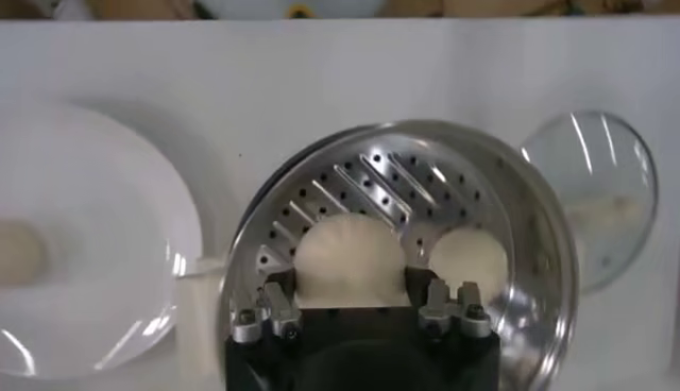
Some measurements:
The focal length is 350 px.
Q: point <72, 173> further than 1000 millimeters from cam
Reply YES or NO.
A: NO
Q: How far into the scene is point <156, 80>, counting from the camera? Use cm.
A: Estimated at 40.8 centimeters.
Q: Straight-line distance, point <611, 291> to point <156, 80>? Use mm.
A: About 759 millimeters apart.
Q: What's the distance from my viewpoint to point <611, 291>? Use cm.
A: Its depth is about 58.8 centimeters.
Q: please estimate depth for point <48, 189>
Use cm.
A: 39.9 centimeters, roughly.
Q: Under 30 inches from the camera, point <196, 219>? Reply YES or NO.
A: YES
